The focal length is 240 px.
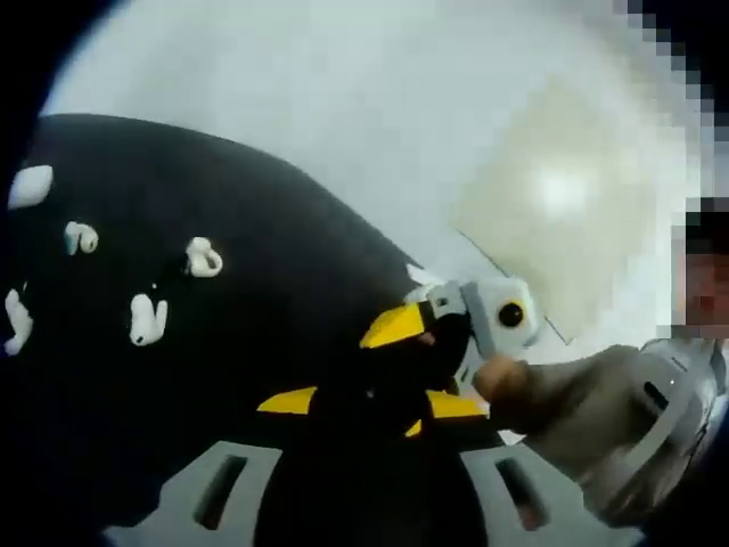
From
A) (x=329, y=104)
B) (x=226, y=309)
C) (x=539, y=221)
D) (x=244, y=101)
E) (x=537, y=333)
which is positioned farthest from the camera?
(x=329, y=104)

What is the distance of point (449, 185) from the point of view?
60.8 cm

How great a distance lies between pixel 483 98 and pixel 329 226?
2.004 feet

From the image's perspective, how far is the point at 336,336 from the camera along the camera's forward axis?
179 mm

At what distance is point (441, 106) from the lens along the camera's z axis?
554mm

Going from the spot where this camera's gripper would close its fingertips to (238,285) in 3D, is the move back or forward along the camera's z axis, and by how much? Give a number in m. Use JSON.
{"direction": "forward", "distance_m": 0.025}

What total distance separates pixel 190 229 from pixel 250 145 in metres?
0.568

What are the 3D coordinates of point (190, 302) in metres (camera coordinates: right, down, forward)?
(-0.103, 0.013, 0.109)

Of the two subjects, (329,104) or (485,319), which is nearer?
(485,319)

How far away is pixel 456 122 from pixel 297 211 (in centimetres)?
53.6

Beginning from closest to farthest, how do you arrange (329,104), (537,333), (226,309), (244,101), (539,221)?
(226,309) < (537,333) < (244,101) < (539,221) < (329,104)

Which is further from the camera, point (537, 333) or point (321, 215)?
point (321, 215)

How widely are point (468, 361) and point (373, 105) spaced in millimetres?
749

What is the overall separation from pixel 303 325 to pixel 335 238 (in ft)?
0.722

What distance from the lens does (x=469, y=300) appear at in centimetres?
21.0

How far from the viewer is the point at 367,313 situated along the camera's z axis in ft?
0.790

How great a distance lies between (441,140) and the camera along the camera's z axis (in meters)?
0.582

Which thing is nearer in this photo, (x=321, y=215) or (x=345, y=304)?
(x=345, y=304)

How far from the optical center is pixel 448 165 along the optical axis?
1.954 ft

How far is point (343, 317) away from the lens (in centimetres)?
20.7

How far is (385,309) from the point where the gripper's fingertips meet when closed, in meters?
0.157

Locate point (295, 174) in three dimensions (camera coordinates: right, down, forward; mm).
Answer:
(-206, -284, 586)

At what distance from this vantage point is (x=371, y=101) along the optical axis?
609mm

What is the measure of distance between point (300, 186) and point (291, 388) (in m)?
0.491

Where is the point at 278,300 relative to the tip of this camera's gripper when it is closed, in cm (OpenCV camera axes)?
(-6.6, -3.6, 4.3)

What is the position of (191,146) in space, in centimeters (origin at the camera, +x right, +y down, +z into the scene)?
(-30.6, -22.7, 27.6)

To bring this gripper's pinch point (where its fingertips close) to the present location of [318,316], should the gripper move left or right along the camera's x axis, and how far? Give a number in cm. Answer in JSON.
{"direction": "left", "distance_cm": 3.9}
